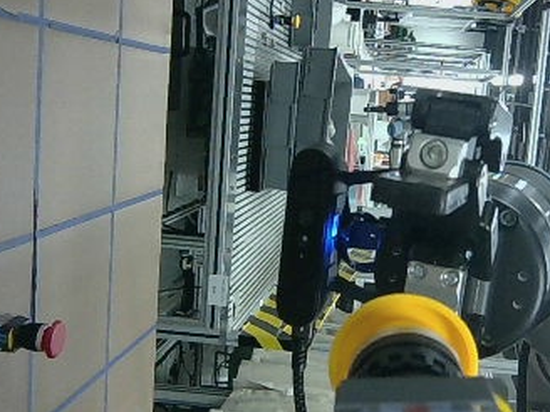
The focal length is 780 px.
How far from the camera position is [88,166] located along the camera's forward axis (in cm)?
105.7

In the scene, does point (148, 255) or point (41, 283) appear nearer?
point (41, 283)

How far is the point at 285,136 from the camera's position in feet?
7.03

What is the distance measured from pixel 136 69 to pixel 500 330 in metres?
0.98

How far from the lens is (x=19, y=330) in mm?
819

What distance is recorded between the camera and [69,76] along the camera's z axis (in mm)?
973

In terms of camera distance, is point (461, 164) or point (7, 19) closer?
point (461, 164)

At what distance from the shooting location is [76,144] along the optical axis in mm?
1014

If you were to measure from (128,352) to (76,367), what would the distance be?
0.657 ft

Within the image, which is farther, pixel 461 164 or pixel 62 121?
pixel 62 121

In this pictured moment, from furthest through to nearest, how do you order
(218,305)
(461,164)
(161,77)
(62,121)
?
1. (218,305)
2. (161,77)
3. (62,121)
4. (461,164)

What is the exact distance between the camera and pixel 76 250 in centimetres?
104.6

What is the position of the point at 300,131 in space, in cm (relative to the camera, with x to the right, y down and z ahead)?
(7.2, -20.5, 213.7)

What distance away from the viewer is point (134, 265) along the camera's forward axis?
4.193ft

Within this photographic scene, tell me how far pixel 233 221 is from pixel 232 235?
4.1 cm

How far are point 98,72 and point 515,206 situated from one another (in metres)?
0.84

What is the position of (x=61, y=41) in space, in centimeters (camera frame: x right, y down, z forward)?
(-24.9, -19.4, 94.3)

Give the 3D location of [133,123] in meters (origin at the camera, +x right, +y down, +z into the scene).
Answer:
(-0.213, -0.126, 1.207)

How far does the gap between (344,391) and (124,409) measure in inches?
47.42

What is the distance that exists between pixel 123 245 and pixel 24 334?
40.4 centimetres

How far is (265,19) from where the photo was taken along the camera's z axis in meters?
2.15

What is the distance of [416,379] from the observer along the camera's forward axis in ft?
0.53

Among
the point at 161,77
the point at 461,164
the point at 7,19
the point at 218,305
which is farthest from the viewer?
the point at 218,305
